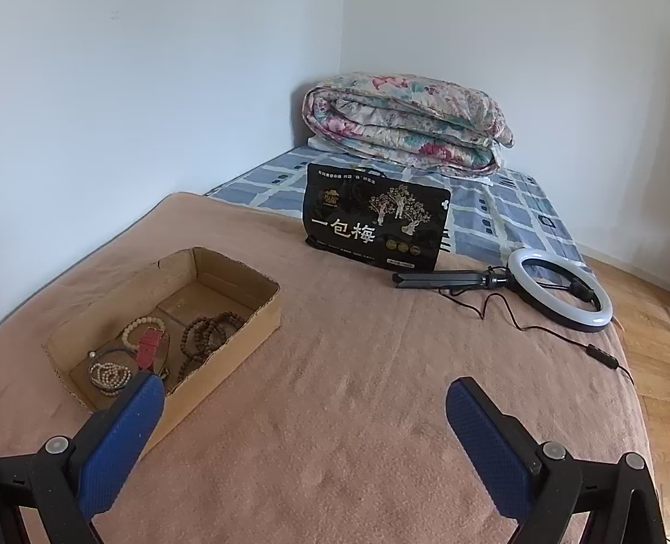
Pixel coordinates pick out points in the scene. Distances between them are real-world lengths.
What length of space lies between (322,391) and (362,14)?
1652 mm

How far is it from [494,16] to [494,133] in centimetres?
73.5

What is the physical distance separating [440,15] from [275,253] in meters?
1.43

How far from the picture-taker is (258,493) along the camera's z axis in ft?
0.83

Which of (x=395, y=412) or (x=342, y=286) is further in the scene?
(x=342, y=286)

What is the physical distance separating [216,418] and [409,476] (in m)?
0.20

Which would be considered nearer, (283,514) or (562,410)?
(283,514)

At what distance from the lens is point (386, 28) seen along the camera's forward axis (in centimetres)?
129.4

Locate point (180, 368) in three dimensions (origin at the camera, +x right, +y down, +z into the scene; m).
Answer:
(-0.173, 0.110, 0.346)

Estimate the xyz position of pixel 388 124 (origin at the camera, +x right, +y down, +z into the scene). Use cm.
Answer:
(19.7, -51.4, 111.0)

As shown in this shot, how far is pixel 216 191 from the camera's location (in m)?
0.83

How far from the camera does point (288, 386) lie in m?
0.36

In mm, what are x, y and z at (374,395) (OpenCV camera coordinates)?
(46, 136, 362)

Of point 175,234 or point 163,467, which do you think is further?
point 175,234

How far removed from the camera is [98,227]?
20.92 inches

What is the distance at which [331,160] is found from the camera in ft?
3.69

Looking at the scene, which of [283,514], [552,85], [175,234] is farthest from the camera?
[552,85]

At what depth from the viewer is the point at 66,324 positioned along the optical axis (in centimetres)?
30.2

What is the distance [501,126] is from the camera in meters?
0.97

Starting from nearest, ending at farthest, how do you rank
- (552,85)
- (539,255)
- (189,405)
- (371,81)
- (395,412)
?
(189,405) < (395,412) < (539,255) < (371,81) < (552,85)

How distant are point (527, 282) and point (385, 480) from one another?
1.411 feet

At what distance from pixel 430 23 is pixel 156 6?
126.2 cm

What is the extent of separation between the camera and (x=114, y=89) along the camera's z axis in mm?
460
